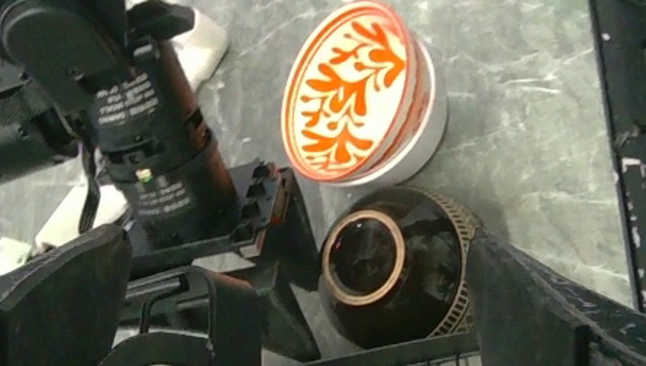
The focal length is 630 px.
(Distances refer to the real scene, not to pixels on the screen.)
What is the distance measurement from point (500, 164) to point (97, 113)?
0.24 metres

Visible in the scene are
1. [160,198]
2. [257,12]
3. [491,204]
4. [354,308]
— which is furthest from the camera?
[257,12]

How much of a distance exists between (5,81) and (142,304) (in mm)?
128

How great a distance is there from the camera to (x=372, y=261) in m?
0.35

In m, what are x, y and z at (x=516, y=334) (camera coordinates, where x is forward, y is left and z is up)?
(0.111, -0.034, -0.027)

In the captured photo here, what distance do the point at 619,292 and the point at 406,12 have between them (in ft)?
0.83

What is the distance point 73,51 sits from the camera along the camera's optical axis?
24.6cm

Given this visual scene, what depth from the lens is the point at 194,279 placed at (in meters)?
0.33

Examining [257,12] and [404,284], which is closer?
[404,284]

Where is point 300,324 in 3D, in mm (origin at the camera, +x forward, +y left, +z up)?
(347, 12, -78)

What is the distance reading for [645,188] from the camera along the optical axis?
1.092 feet

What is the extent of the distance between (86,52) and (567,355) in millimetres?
220

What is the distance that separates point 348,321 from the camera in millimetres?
355

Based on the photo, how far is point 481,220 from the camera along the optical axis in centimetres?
38.2

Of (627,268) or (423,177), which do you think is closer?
(627,268)

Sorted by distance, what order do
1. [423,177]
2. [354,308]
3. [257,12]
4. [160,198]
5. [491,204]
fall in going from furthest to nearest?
[257,12], [423,177], [491,204], [354,308], [160,198]

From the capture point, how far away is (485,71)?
41.3 cm

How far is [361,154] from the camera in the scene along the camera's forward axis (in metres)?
0.41

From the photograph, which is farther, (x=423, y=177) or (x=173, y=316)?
(x=423, y=177)

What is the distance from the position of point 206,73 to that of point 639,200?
1.259 ft

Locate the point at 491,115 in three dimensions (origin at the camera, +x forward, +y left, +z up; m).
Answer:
(0.402, -0.108, 0.044)

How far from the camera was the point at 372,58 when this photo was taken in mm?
418

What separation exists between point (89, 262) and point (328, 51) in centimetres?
32.1
